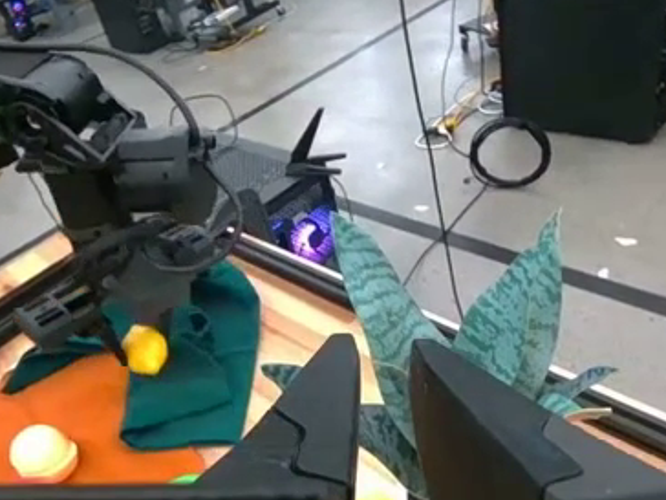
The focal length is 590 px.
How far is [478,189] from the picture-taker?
2.277 meters

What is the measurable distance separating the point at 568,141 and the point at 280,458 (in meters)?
2.571

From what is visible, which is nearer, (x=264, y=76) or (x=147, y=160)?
(x=147, y=160)

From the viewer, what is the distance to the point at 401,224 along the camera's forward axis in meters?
2.207

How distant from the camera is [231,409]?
1.810ft

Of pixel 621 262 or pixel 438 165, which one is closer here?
pixel 621 262

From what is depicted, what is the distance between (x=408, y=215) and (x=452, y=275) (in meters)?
0.397

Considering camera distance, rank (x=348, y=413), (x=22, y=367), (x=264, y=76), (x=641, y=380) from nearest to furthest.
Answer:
(x=348, y=413), (x=22, y=367), (x=641, y=380), (x=264, y=76)

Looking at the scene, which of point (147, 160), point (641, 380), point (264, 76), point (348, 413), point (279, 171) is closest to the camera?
point (348, 413)

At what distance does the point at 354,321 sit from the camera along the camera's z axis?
0.621 metres

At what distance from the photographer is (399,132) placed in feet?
9.164

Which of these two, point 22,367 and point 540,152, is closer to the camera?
point 22,367

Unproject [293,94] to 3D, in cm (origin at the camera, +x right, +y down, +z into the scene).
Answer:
(-23.1, -90.4, 348.4)

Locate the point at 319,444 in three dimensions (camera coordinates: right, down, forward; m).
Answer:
(-0.002, 0.022, 0.066)

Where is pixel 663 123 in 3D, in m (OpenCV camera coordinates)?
(1.270, -0.484, 2.325)

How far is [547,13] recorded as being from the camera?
220.1cm

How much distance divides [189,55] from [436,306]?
3.636 metres

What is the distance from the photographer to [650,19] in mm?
2005

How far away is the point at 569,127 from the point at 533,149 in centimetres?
17.6

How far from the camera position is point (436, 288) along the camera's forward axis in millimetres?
1883

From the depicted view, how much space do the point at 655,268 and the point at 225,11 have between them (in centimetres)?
419.1

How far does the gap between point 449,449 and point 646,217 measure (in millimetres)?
2116

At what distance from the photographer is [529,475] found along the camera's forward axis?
0.202 ft
